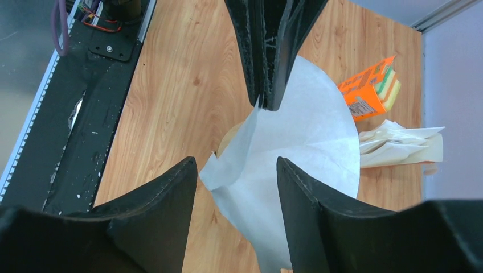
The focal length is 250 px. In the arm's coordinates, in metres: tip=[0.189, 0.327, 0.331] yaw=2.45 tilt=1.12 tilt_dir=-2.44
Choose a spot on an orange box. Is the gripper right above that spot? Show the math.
Orange box: at (356, 87)
Where the gripper would land: (179, 180)
Offset right in the picture: about 0.323 m
Offset up in the picture: about 0.178 m
Picture right, in the arm's axes = (cos(yaw), sin(yaw)) = (cos(2.45), sin(2.45)) = (-0.770, 0.638)
Picture up, in the arm's axes = (-sin(yaw), cos(yaw)) = (-0.638, -0.770)
Move = offset right * picture right + offset up * picture up = 0.323 * (-0.770, 0.638) + 0.178 * (-0.638, -0.770) = (-0.362, 0.069) m
Target = tip + move = (0.189, 0.327) + (-0.362, 0.069) = (-0.173, 0.396) m
Length of the move = sqrt((-0.362)^2 + 0.069^2) = 0.369 m
Lined up (within 0.02 m)? 0.369 >= 0.02, so no
